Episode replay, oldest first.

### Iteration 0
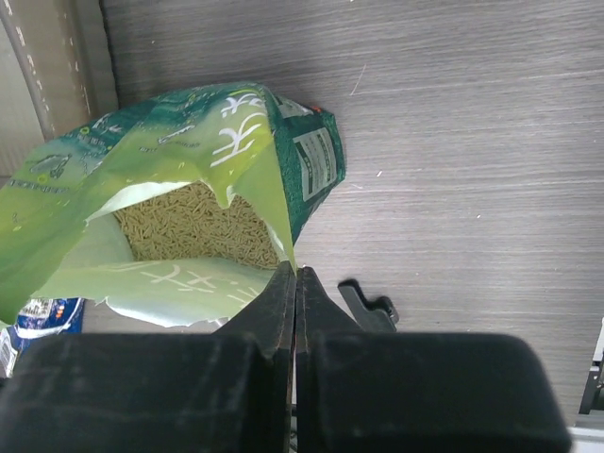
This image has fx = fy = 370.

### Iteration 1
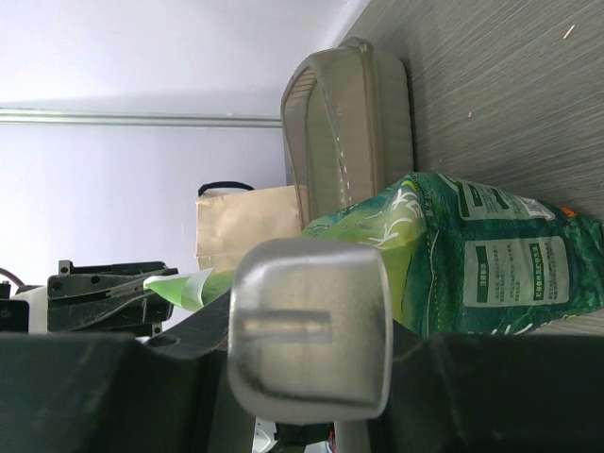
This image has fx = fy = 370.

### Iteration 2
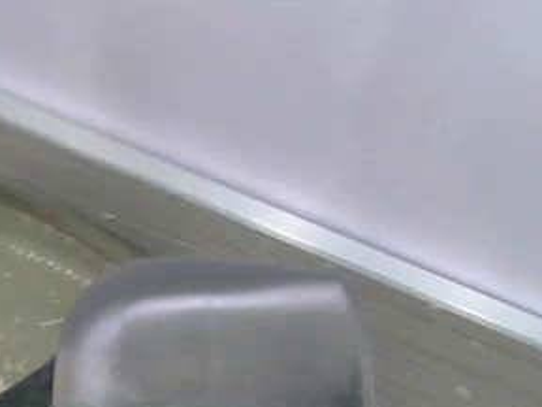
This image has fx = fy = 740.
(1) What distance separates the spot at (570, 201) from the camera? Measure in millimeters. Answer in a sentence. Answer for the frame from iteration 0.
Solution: The distance from the camera to the spot at (570, 201) is 328 millimetres.
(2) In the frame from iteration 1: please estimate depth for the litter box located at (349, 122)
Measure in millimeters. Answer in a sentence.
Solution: The litter box located at (349, 122) appears at a camera distance of 422 millimetres.

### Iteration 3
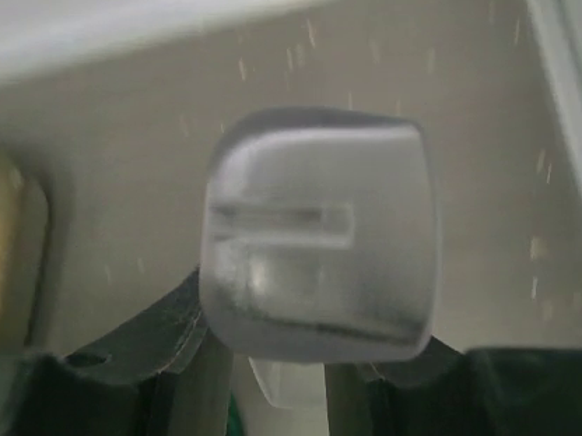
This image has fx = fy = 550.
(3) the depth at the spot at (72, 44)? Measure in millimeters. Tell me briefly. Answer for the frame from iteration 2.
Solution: The spot at (72, 44) sits 599 millimetres from the camera.

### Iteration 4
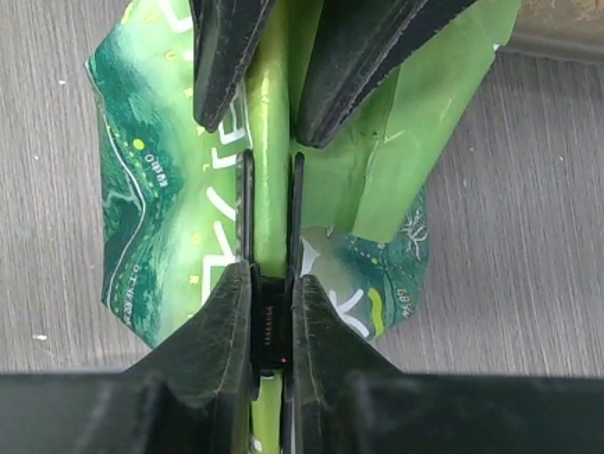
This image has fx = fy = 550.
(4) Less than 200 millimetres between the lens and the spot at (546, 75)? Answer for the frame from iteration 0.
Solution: no
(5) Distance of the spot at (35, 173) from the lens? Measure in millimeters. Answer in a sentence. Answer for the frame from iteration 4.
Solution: The camera's distance to the spot at (35, 173) comes out to 333 millimetres.
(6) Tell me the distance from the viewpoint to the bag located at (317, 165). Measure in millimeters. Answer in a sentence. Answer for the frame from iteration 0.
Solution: From where the picture was taken, the bag located at (317, 165) is about 243 millimetres away.
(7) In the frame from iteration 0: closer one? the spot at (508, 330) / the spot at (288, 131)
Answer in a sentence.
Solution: In the depth comparison of the spot at (508, 330) and the spot at (288, 131), the closer one is the spot at (288, 131).
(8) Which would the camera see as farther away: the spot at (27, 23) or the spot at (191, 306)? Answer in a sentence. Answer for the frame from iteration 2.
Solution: Of the spot at (27, 23) and the spot at (191, 306), the more distant from the viewpoint is the spot at (27, 23).
